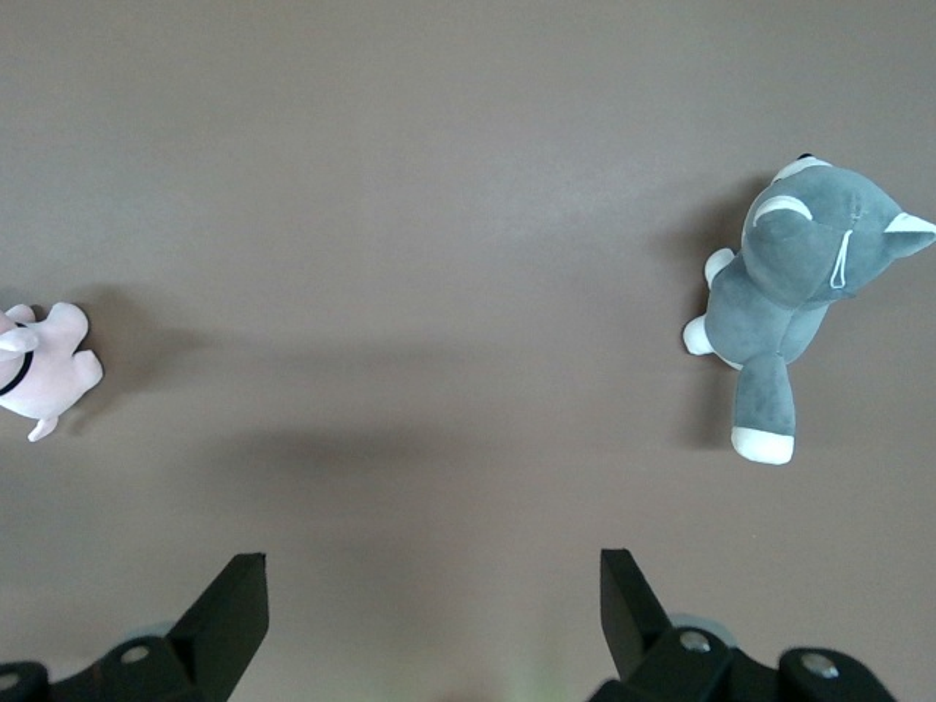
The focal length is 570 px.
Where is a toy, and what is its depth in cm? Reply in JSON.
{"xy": [44, 376], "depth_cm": 56.1}
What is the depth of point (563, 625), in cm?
66.5
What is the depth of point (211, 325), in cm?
61.6
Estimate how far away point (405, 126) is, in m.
0.576
